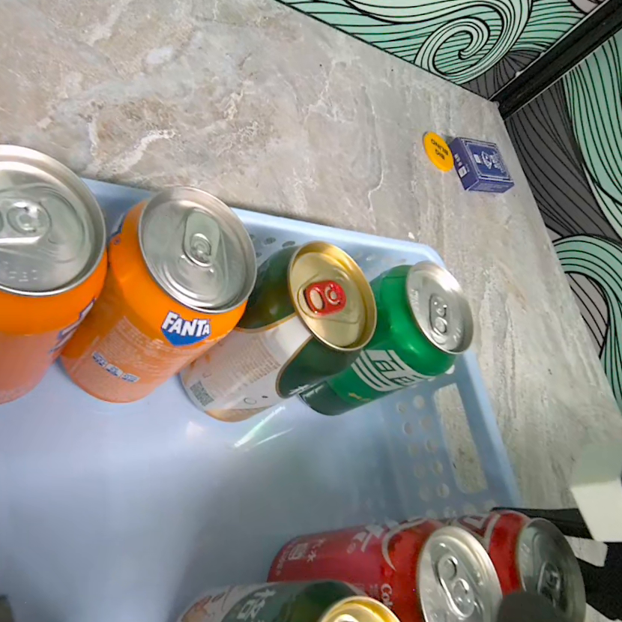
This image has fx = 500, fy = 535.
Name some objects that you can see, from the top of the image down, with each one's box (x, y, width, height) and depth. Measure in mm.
- yellow round token: [423, 132, 31, 40]; 605 mm
- small blue box: [447, 137, 66, 56]; 613 mm
- orange Fanta can: [61, 187, 195, 215]; 199 mm
- green and gold can: [181, 242, 196, 179]; 233 mm
- green soda can: [300, 262, 174, 153]; 279 mm

